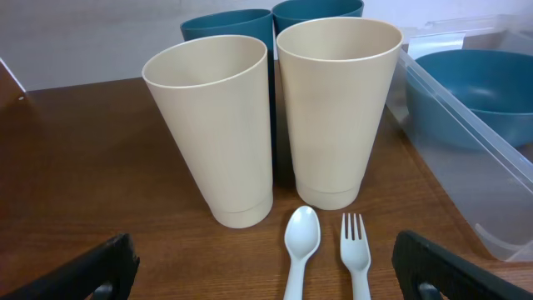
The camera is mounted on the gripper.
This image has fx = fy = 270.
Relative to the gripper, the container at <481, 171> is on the right.
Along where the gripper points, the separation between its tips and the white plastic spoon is 12.6 cm.
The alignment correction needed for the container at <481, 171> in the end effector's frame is 16.3 cm to the right and 3.1 cm down.
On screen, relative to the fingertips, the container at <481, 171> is higher.
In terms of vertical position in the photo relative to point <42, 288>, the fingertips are further up.
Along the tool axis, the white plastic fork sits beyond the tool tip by 11.4 cm.
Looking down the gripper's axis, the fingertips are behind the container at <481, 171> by 10.5 cm.
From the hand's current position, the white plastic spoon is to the right.
